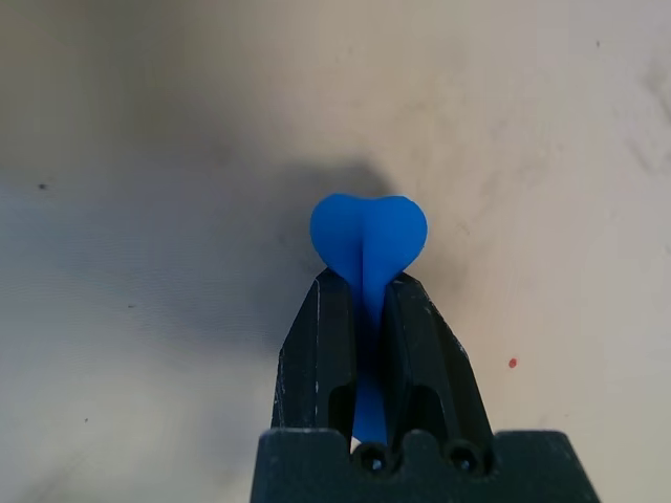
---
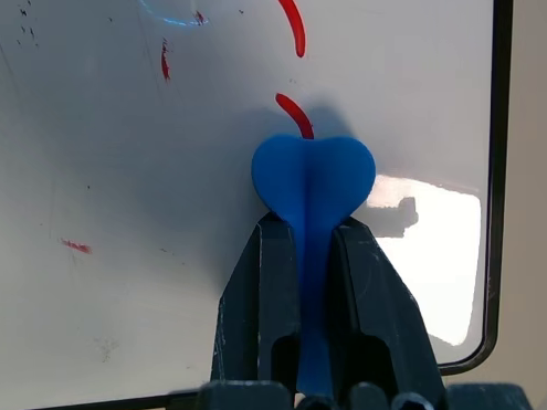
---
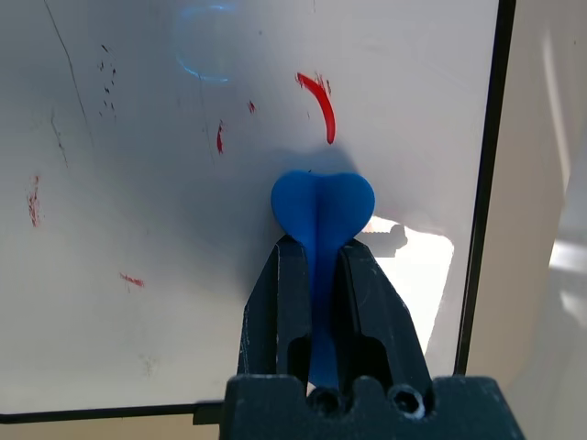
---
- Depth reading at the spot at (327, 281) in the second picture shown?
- The spot at (327, 281) in the second picture shown sits about 10.9 centimetres away.
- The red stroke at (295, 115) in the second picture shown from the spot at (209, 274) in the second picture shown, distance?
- Approximately 5.4 centimetres.
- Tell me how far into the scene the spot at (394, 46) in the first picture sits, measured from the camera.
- Maybe 9.4 centimetres.
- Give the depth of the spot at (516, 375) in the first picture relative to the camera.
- It's roughly 11.5 centimetres from the lens.
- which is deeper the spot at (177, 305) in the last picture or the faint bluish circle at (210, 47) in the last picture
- The spot at (177, 305) in the last picture, I'd say.
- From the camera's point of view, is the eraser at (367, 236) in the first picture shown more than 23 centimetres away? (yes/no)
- No
